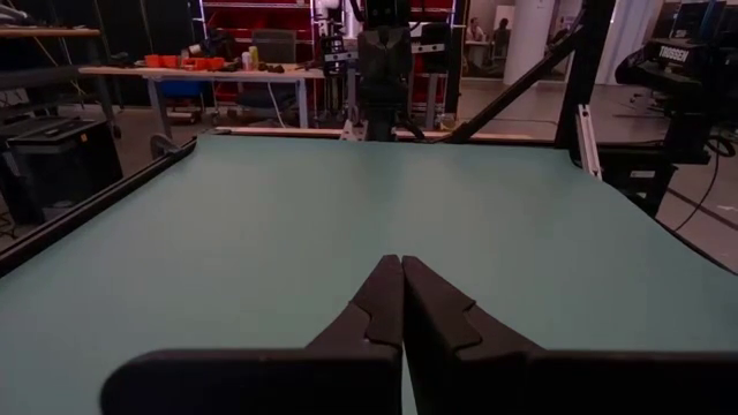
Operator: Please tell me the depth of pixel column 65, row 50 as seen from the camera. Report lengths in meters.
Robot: Roughly 3.348 m.
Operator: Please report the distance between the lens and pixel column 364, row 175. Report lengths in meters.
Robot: Roughly 0.602 m.
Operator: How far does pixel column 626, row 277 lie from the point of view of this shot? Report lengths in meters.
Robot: Roughly 0.374 m.
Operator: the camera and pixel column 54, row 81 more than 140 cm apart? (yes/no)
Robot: Yes.
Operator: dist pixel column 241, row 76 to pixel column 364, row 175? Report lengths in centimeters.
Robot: Roughly 258.8 cm.
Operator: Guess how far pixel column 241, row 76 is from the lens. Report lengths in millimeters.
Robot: Roughly 2803 mm.
